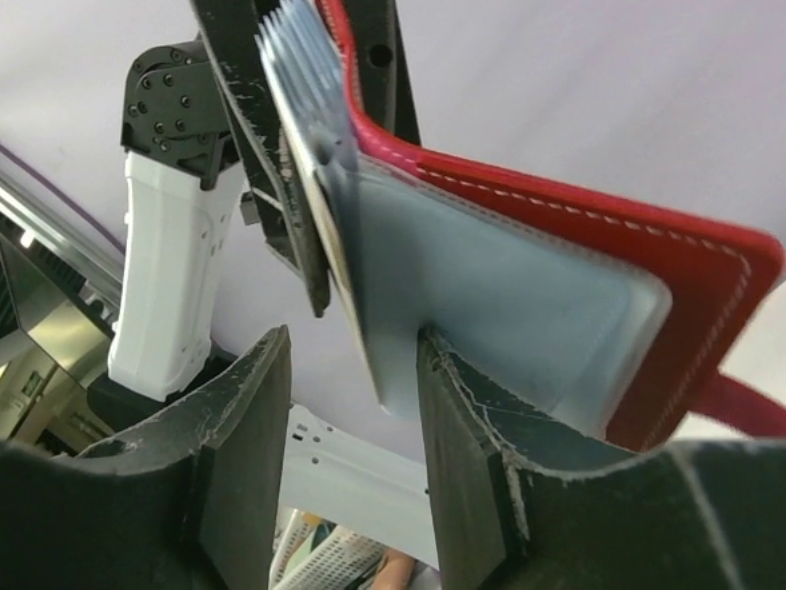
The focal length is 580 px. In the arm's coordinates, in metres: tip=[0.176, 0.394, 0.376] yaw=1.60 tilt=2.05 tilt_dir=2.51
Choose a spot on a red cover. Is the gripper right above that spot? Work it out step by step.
Red cover: at (717, 262)
Spot straight below the gripper: (384, 363)
Gap right in the picture ~ 0.067 m
Gap up in the picture ~ -0.024 m (measured in the arm's xy plane; from this camera angle, the point appears above the landing spot)
Picture right, in the arm's axes = (cos(yaw), sin(yaw)) = (cos(1.60), sin(1.60)) = (-0.029, 1.000)
Picture up, in the arm's axes = (-sin(yaw), cos(yaw)) = (-1.000, -0.029)
Move = gap right * picture right + gap up * picture up = 0.067 * (-0.029, 1.000) + (-0.024) * (-1.000, -0.029) = (0.022, 0.068) m
Goal = tip + move = (0.176, 0.394) + (0.022, 0.068) = (0.198, 0.462) m
Distance to move = sqrt(0.022**2 + 0.068**2) = 0.071 m
Lined up (within 0.02 m)? 0.071 >= 0.02, so no
